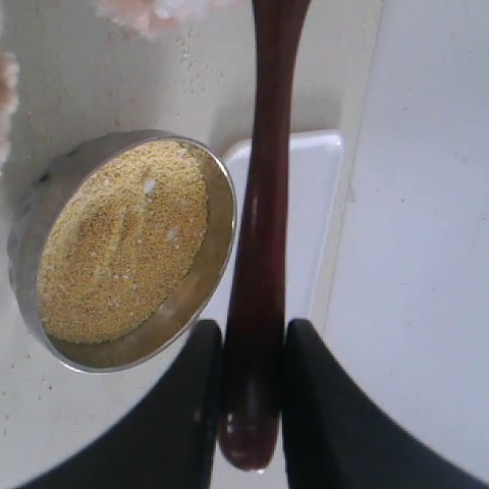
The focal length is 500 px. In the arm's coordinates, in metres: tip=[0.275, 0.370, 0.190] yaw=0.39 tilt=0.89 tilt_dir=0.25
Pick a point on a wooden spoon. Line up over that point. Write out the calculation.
Wooden spoon: pixel (256, 313)
Going straight down, the gripper lands: left of the picture
Offset right in the picture ≈ -0.005 m, ignoring height (the point only appears right of the landing spot because of the viewpoint)
Offset up in the picture ≈ 0.017 m
Picture right, in the arm's axes = (cos(yaw), sin(yaw)) = (cos(0.39), sin(0.39)) = (0.925, 0.380)
Picture up, in the arm's axes = (-sin(yaw), cos(yaw)) = (-0.380, 0.925)
Move = offset right × picture right + offset up × picture up = -0.005 × (0.925, 0.380) + 0.017 × (-0.380, 0.925) = (-0.011, 0.014) m
Target = tip + move = (0.275, 0.370) + (-0.011, 0.014) = (0.264, 0.384) m
Distance to move = √((-0.011)² + 0.014²) = 0.018 m
Already lined up (within 0.02 m)? 0.018 < 0.02, so yes
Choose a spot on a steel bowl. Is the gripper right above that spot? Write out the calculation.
Steel bowl: pixel (37, 216)
Going straight down, the gripper lands: left of the picture
Offset right in the picture ≈ 0.027 m
Offset up in the picture ≈ -0.020 m
Picture right, in the arm's axes = (cos(yaw), sin(yaw)) = (cos(0.39), sin(0.39)) = (0.925, 0.380)
Picture up, in the arm's axes = (-sin(yaw), cos(yaw)) = (-0.380, 0.925)
Move = offset right × picture right + offset up × picture up = 0.027 × (0.925, 0.380) + (-0.020) × (-0.380, 0.925) = (0.033, -0.008) m
Target = tip + move = (0.275, 0.370) + (0.033, -0.008) = (0.308, 0.362) m
Distance to move = √(0.033² + (-0.008)²) = 0.034 m
Lined up (within 0.02 m)? 0.034 ≥ 0.02, so no
